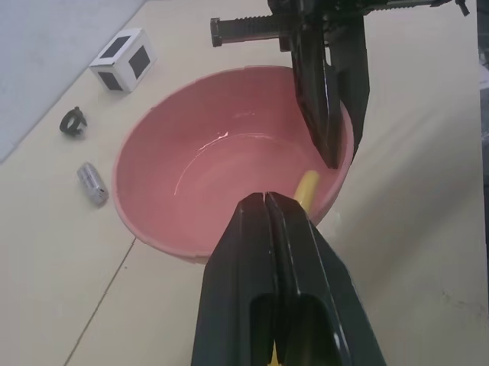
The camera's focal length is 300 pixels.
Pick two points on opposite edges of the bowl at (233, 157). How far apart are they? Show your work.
Physical span ≈ 12.4 cm
Opposite edges: (113, 193), (350, 123)
Span in pixels = √((350 − 113)² + (193 − 123)²) = 247 px
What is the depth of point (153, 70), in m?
0.553
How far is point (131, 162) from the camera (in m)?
0.178
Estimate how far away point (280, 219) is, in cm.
7.3
